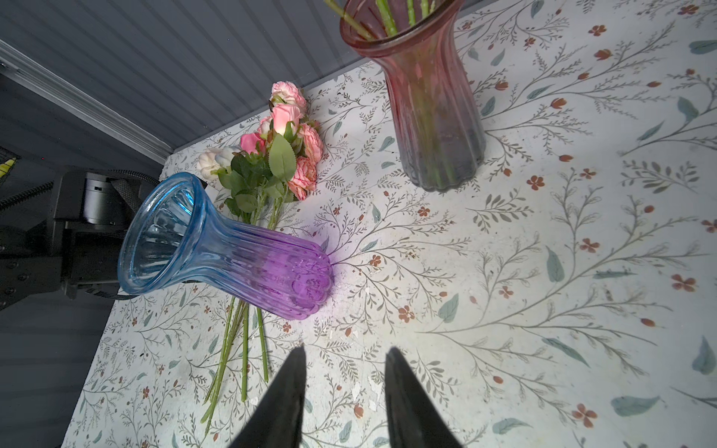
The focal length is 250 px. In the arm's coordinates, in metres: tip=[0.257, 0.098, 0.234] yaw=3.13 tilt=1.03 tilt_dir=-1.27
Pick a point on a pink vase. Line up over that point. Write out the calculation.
Pink vase: at (437, 118)
Where the gripper would land: (438, 360)
Offset right in the image ≈ 0.053 m
Offset up in the image ≈ 0.189 m
Image right, in the arm's axes = (cos(yaw), sin(yaw)) = (cos(3.13), sin(3.13)) = (-1.000, 0.012)
Image up, in the arm's axes = (-sin(yaw), cos(yaw)) = (-0.012, -1.000)
Move = offset right × image right + offset up × image up = 0.053 × (-1.000, 0.012) + 0.189 × (-0.012, -1.000) = (-0.055, -0.188) m
Goal = tip + move = (0.257, 0.098) + (-0.055, -0.188) = (0.202, -0.090) m
Length of the move = √((-0.055)² + (-0.188)²) = 0.196 m
Lined up before moving (within 0.02 m)? 0.196 ≥ 0.02, so no
